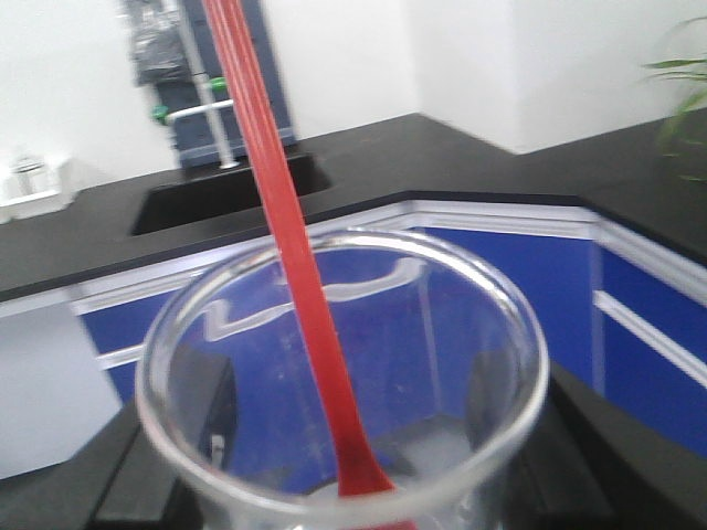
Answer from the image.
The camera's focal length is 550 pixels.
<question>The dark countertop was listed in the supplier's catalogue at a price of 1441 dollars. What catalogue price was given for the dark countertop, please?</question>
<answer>1441 dollars</answer>
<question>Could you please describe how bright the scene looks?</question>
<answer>The scene is brightly lit, with the walls looking almost pure white.</answer>
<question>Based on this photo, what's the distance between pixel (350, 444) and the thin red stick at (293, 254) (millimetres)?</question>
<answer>36</answer>
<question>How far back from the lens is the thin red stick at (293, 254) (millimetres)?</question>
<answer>93</answer>
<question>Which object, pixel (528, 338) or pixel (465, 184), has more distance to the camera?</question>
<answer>pixel (465, 184)</answer>
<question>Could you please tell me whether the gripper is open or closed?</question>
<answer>Open, around the clear cup</answer>
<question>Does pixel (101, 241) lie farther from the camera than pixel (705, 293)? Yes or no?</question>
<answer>Yes</answer>
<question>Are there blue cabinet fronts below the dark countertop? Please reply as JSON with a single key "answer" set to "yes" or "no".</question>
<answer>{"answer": "yes"}</answer>
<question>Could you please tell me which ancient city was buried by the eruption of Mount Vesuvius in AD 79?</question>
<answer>Pompeii was buried by the eruption of Mount Vesuvius in AD 79, as was nearby Herculaneum.</answer>
